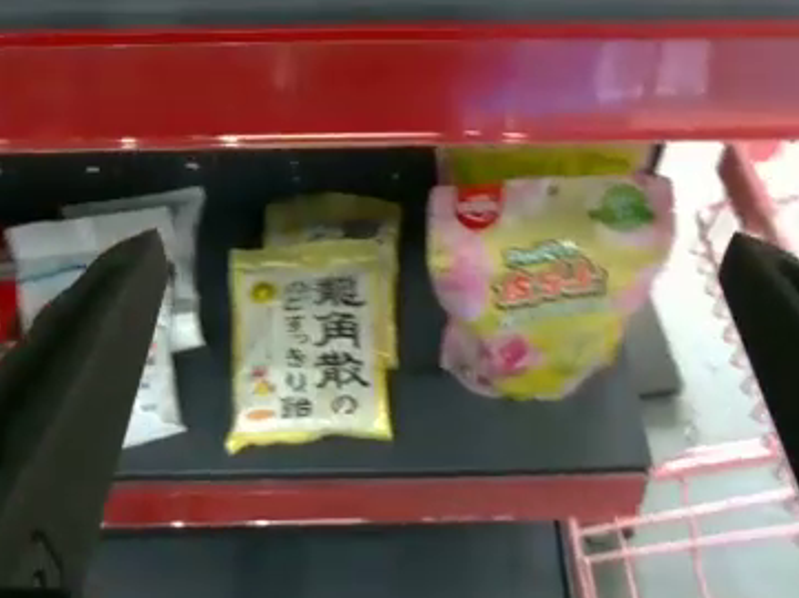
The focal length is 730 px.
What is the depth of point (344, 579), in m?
0.90
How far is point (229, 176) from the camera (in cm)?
70.9
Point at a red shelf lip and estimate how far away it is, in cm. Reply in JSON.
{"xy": [669, 80], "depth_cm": 24.2}
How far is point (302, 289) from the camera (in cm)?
64.0
